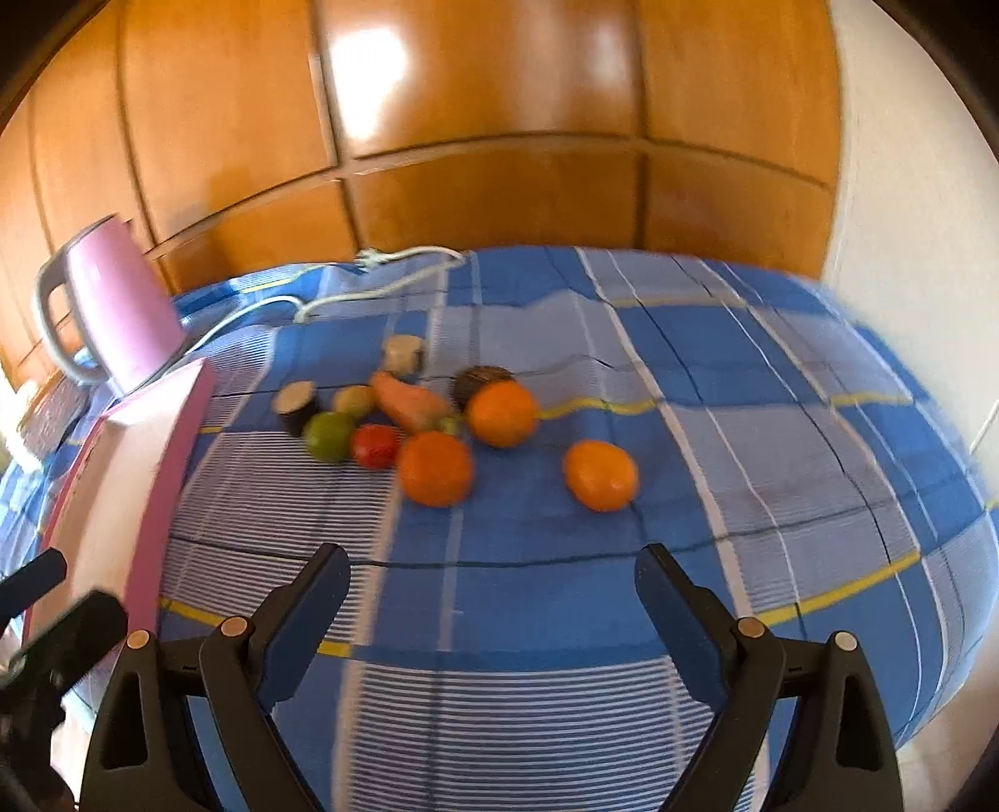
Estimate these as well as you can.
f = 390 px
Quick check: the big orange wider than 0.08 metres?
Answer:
no
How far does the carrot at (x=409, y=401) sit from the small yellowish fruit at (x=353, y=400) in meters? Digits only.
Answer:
0.05
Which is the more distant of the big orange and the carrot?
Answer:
carrot
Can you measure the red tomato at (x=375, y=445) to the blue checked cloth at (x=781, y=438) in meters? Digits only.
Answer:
0.27
